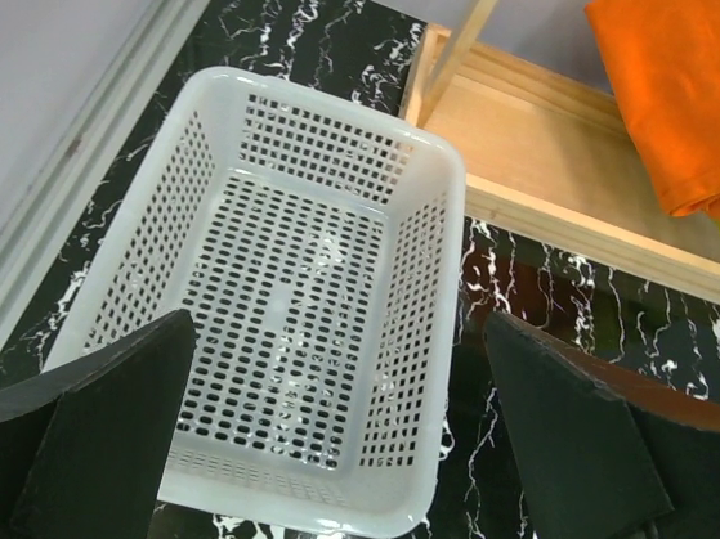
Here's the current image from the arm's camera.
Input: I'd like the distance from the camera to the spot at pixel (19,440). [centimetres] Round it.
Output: 7
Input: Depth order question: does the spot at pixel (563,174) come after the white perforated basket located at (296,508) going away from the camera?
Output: yes
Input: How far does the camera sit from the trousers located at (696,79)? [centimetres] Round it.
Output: 50
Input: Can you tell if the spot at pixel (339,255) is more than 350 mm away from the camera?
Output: yes
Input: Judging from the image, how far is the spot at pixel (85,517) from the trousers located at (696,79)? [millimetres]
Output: 607
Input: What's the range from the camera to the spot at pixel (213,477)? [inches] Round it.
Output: 13
